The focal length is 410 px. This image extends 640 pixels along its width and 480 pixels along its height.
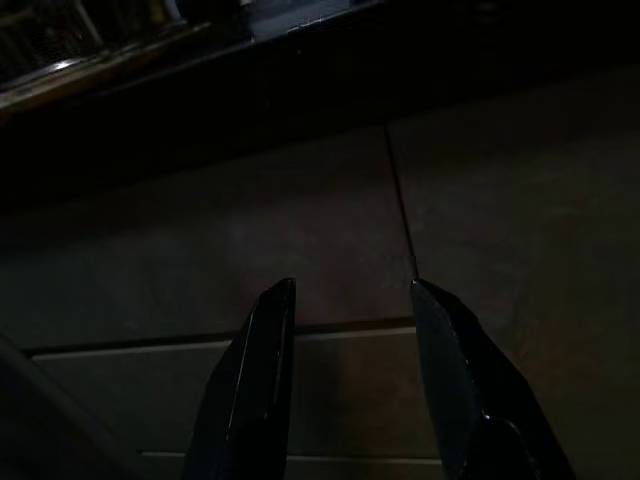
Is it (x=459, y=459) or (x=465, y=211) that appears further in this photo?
(x=465, y=211)

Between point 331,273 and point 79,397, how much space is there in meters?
0.457

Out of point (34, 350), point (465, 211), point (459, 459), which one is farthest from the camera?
point (34, 350)

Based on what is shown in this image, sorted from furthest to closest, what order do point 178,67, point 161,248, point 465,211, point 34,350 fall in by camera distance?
point 34,350 → point 161,248 → point 465,211 → point 178,67

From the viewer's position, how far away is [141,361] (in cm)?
47.2

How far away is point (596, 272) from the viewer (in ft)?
0.950

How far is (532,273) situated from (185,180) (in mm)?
268

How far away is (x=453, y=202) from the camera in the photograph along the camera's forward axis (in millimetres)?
273

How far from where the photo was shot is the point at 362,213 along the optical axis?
0.953 ft

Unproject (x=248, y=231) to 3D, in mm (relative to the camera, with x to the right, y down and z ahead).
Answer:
(-57, 0, 319)

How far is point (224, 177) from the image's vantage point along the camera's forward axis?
0.290m

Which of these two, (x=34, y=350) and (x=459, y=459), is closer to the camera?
(x=459, y=459)

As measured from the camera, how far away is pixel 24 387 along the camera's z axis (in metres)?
0.564

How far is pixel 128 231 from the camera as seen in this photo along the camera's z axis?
34.3 centimetres

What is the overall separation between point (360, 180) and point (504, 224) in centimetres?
10.4

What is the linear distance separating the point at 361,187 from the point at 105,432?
0.602 m

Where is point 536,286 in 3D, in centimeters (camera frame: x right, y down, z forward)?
(16.6, 4.2, 30.6)

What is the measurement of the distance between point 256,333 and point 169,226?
27.1 cm

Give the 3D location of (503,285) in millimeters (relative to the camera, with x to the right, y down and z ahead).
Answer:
(142, 42, 310)

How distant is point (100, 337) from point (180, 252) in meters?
0.199

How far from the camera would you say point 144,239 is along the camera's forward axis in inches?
13.59

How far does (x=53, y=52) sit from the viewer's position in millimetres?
269

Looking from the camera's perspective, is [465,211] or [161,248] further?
[161,248]
